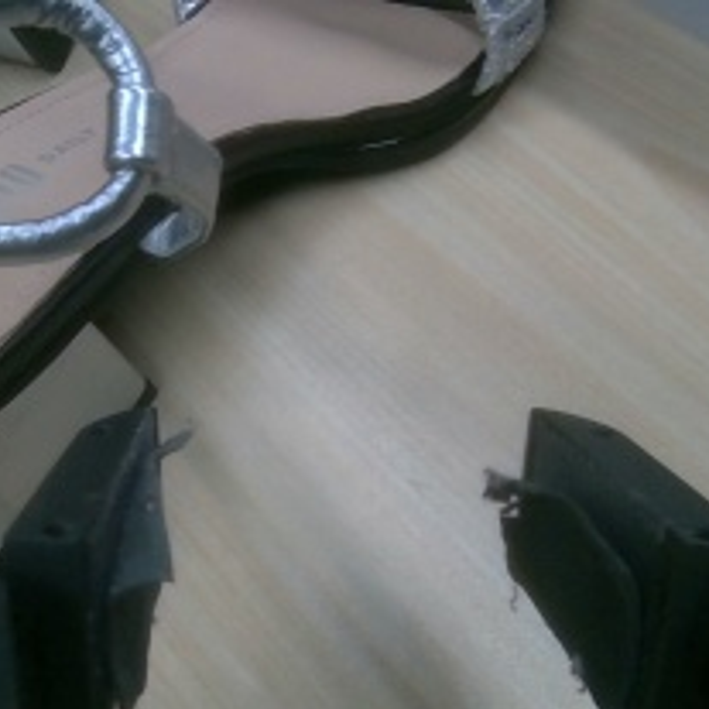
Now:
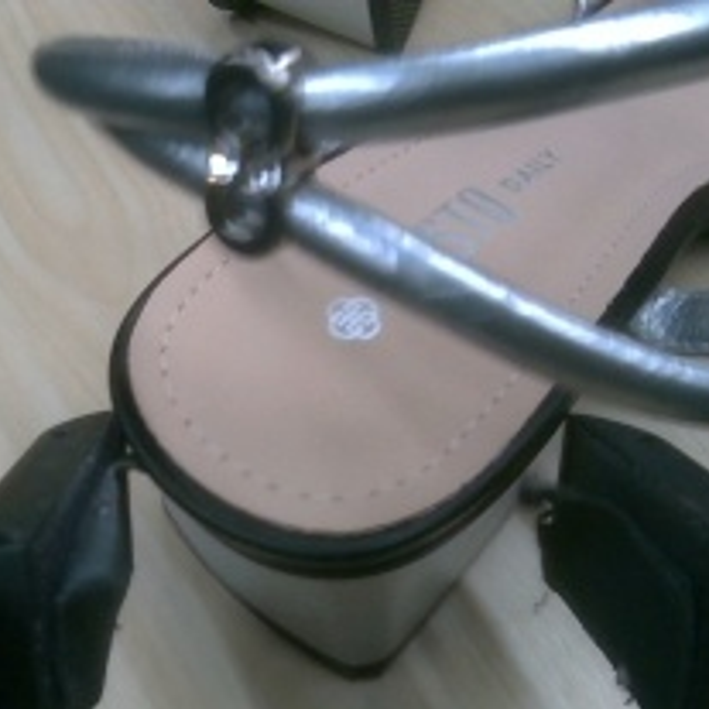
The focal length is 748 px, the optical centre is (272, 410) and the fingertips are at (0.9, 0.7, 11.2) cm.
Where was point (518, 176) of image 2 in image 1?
[55, 151]
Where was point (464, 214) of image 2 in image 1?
[1, 184]
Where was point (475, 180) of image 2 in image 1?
[18, 158]
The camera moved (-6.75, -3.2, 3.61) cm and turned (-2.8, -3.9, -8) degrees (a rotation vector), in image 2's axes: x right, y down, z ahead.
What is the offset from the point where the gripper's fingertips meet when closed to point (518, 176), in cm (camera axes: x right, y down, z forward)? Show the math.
Match in image 1: (55, 151)
Lens distortion: small
With the camera's turn undone = (55, 151) rotated by (2.8, 3.9, 8) degrees = (146, 89)
Disparity in x = 146 - 518 = -372 px
Pixels from centre = 146 - 272 = -126 px
Depth = (focal length * move right - pixels from centre * move ahead) / disparity = (748 * (-6.75) - (-126) * 3.61) / (-372) = (-5049 - (-454.86)) / (-372) = -4594.14 / (-372) = 12.3 cm
Right of the camera = (x - centre x) * depth / focal length = (518 - 272) * 12.3 / 748 = 4.0 cm
Down from the camera = (y - centre y) * depth / focal length = (176 - 410) * 12.3 / 748 = -3.8 cm
From the fingertips = (right, down, depth) - fingertips = (4.0, -3.8, 12.3) - (0.9, 0.7, 11.2) = (3.1, -4.5, 1.1) cm
If I closed now, would that point be between the fingertips? no
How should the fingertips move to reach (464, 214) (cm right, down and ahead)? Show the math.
Match in image 1: (1, 184)
Lens distortion: small
With the camera's turn undone = (1, 184) rotated by (2.8, 3.9, 8) degrees = (89, 117)
Disparity in x = 89 - 464 = -375 px
Pixels from centre = 89 - 272 = -183 px
Depth = (focal length * move right - pixels from centre * move ahead) / disparity = (748 * (-6.75) - (-183) * 3.61) / (-375) = (-5049 - (-660.63)) / (-375) = -4388.37 / (-375) = 11.7 cm
Right of the camera = (x - centre x) * depth / focal length = (464 - 272) * 11.7 / 748 = 3.0 cm
Down from the camera = (y - centre y) * depth / focal length = (214 - 410) * 11.7 / 748 = -3.1 cm
From the fingertips = (right, down, depth) - fingertips = (3.0, -3.1, 11.7) - (0.9, 0.7, 11.2) = (2.1, -3.8, 0.5) cm
If I closed now, would that point be between the fingertips? no
